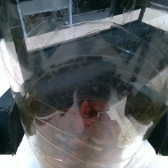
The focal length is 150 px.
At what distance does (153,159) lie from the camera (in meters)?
0.178

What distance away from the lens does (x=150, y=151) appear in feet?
0.603

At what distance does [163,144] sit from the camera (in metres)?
0.078

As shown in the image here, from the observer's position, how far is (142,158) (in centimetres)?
17.7
